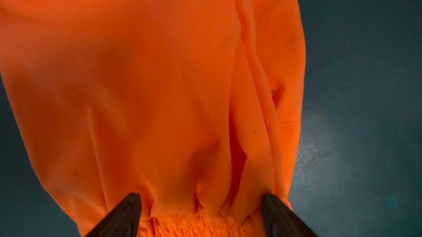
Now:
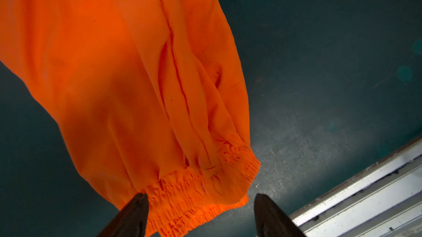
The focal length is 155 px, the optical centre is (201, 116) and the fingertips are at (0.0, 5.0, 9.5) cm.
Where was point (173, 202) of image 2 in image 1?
out of view
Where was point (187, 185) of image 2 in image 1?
[192, 235]
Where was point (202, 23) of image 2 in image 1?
[262, 10]
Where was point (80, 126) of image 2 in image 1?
[45, 108]
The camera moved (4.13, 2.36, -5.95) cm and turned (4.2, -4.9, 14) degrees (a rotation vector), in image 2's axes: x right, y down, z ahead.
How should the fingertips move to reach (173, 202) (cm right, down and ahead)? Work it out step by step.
In image 1: out of view, so can't triangulate
Depth by eye ~ 17.5 cm
Right of the camera ~ -3.2 cm
Down from the camera ~ 9.1 cm
Offset = (right, down, depth) - fingertips = (-3.2, 9.1, 17.5) - (0.0, 5.0, 9.5) = (-3.2, 4.1, 8.0) cm
Would closing now pinch that exact spot? no
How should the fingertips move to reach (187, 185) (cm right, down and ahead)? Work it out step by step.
In image 1: (192, 235)
Lens distortion: small
Without the rotation = (192, 235) rotated by (-4.2, 4.9, -14) degrees = (238, 252)
Disparity in y = 252 - 185 = 67 px
Pixels from centre = 252 - 116 = 136 px
Depth = (focal length * move down - pixels from centre * move ahead) / disparity = (155 * 2.36 - 136 * (-5.95)) / 67 = (365.8 - (-809.2)) / 67 = 1175 / 67 = 17.5 cm
Right of the camera ~ -1.7 cm
Down from the camera ~ 7.4 cm
Offset = (right, down, depth) - fingertips = (-1.7, 7.4, 17.5) - (0.0, 5.0, 9.5) = (-1.7, 2.4, 8.0) cm
Would closing now pinch that exact spot? no
